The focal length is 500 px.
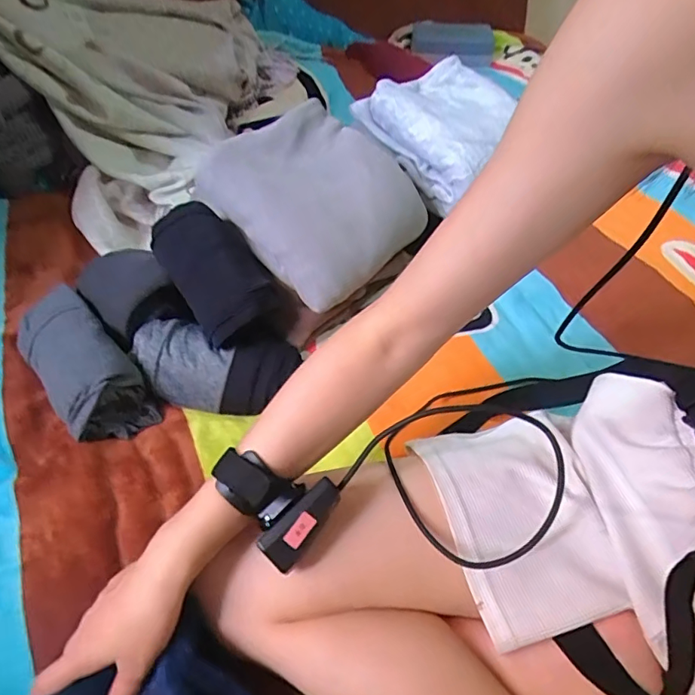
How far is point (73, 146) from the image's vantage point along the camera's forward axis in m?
0.821

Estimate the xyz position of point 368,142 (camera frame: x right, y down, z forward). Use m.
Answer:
(0.030, -0.296, 0.720)

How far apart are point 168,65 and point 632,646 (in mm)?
1026

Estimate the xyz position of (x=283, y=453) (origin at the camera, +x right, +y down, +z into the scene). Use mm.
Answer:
(-46, 77, 362)

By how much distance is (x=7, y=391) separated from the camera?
57.7cm

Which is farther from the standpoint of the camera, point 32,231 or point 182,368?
point 32,231

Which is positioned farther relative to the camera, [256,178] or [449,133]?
[449,133]

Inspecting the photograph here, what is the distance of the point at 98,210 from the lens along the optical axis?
2.418 feet

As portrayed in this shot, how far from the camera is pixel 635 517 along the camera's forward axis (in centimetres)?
39.1

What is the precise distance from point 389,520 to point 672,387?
271mm

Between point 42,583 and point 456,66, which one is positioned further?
point 456,66

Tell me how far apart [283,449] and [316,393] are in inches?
1.85

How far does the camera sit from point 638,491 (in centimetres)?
39.7

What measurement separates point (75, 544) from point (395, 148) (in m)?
0.658

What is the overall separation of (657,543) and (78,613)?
478mm

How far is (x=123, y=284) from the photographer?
666mm

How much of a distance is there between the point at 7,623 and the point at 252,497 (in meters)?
0.272

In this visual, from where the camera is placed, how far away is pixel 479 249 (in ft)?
0.946

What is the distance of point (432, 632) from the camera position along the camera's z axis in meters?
0.400

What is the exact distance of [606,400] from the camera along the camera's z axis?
45.9 cm

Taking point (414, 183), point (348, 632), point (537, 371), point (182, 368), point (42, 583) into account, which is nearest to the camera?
point (348, 632)

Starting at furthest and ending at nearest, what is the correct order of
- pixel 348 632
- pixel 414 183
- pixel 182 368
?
pixel 414 183 > pixel 182 368 > pixel 348 632

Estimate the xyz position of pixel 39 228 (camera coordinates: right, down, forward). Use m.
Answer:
(-0.472, -0.182, 0.764)
